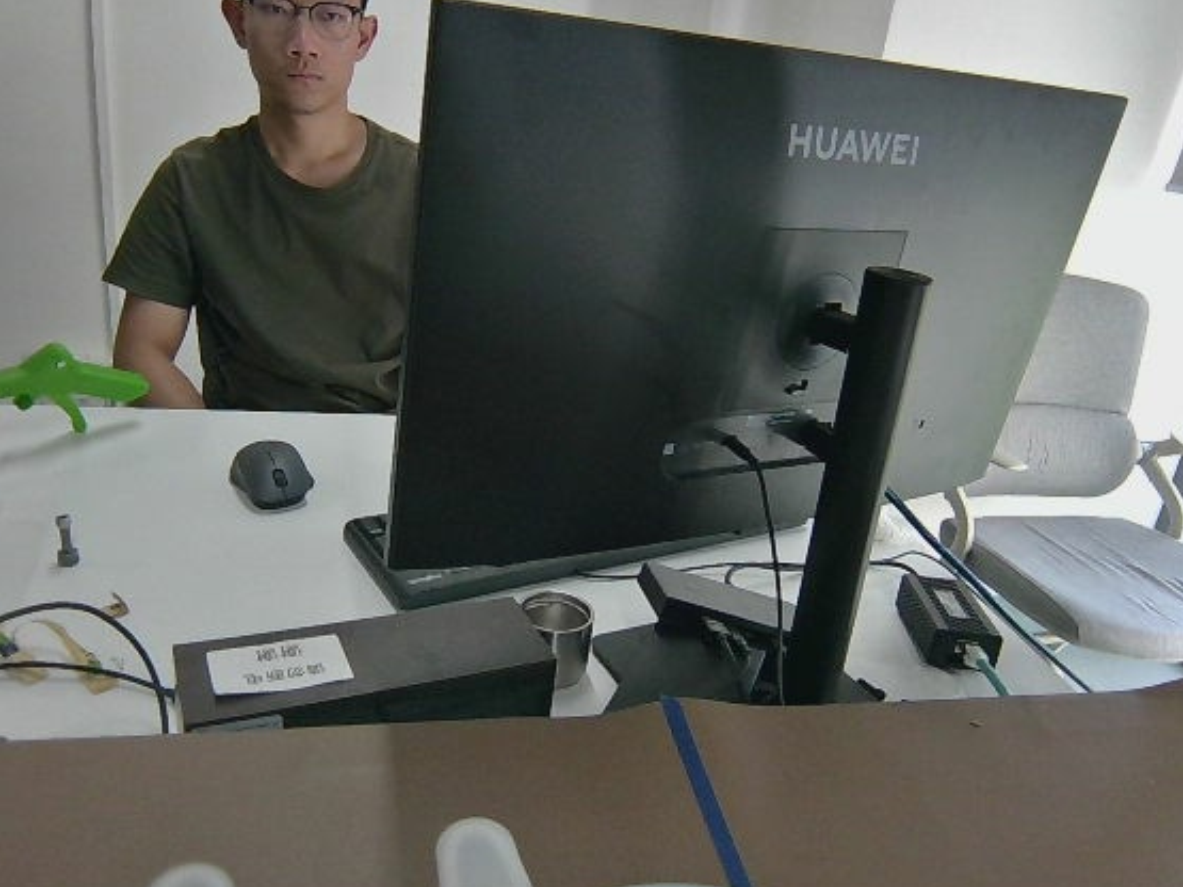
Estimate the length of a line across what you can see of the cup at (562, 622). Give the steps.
Real size ≈ 6.7 cm
Edge pixels: (550, 591), (583, 674)
Size in the image = √((583 - 550)² + (674 - 591)²) = 89 px
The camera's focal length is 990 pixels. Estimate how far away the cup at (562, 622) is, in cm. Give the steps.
Distance from the camera = focal length · real size / size in the image = 990 · 6.7 / 89 = 74.5 cm
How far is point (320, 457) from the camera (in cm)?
103.9
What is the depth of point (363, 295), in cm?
142.1
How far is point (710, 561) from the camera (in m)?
0.917
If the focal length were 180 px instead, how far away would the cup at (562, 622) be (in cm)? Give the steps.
Distance from the camera = focal length · real size / size in the image = 180 · 6.7 / 89 = 13.6 cm
